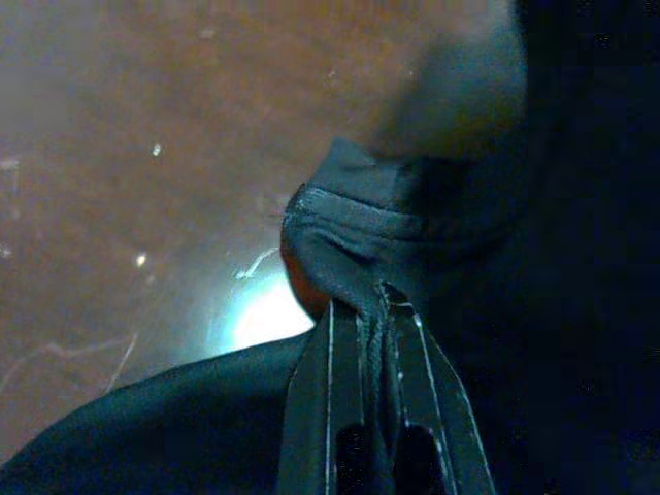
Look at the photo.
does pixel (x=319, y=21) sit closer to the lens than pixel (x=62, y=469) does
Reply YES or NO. NO
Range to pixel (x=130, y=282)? 12.7 cm
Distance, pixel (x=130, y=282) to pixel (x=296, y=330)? 5.2 cm
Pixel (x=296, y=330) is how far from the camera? 12.7 cm
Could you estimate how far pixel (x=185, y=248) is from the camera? 13.3 cm
